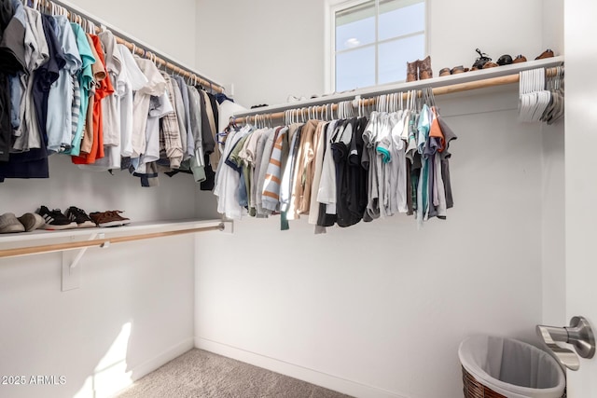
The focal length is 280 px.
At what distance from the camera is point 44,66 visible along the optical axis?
3.68 ft

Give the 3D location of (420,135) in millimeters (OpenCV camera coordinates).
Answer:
(531, -277, 1229)

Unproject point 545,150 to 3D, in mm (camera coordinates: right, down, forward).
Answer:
(1201, -236, 1372)

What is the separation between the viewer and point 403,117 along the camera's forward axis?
52.2 inches

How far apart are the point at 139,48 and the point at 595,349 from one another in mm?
2117

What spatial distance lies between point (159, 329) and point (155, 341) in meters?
0.08

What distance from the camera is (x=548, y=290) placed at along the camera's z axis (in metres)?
1.33

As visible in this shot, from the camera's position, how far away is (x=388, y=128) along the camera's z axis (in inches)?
51.8

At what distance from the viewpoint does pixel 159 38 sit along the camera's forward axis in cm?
212

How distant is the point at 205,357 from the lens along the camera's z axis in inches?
86.4

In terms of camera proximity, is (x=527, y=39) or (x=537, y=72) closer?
(x=537, y=72)

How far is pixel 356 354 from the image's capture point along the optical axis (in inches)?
70.2

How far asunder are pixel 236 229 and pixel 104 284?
2.93 feet

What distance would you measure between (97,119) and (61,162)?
483mm

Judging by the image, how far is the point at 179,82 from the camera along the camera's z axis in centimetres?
174

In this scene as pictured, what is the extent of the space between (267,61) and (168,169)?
3.56 feet

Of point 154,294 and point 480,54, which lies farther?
point 154,294

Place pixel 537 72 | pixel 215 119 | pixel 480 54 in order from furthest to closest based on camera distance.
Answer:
pixel 215 119
pixel 480 54
pixel 537 72

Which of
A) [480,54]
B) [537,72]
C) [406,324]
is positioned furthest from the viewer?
[406,324]

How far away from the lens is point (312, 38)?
1970mm

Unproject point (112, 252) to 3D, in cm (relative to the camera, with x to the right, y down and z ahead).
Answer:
(-117, 34, 178)

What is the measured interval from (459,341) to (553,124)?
1.19 m
